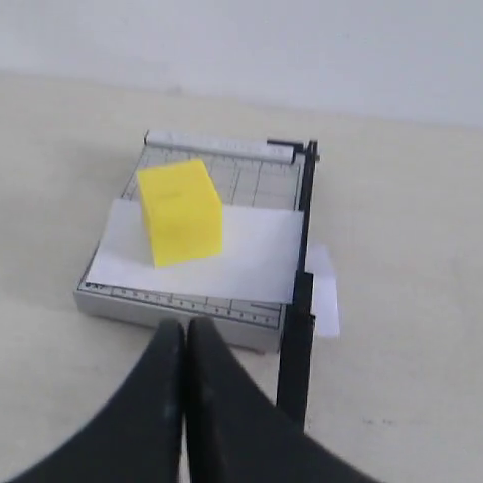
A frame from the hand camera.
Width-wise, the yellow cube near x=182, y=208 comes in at sixty-five millimetres.
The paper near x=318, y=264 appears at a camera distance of four hundred seventy-eight millimetres.
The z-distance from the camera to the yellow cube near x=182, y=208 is four hundred millimetres.
